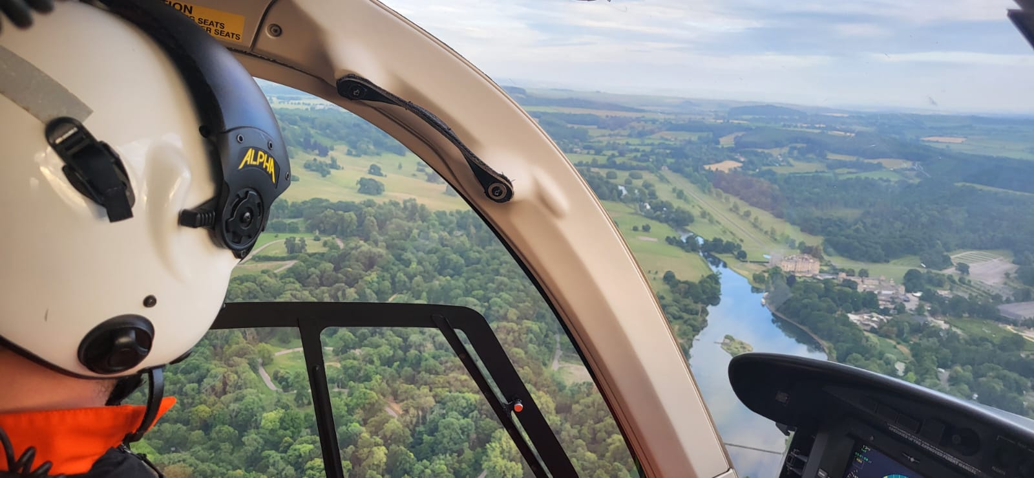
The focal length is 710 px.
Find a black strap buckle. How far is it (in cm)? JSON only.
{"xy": [92, 167], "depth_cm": 48.7}
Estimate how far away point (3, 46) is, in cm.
47.7
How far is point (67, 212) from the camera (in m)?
0.489
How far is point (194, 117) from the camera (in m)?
0.540
